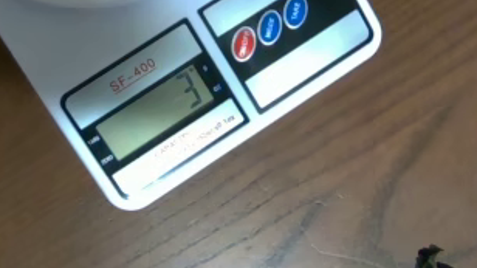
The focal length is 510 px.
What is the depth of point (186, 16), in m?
0.23
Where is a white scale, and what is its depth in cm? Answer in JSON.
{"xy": [194, 34], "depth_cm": 22.6}
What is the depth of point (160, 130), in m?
0.23
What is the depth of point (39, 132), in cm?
24.0
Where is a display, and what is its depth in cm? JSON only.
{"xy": [155, 112], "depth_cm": 22.5}
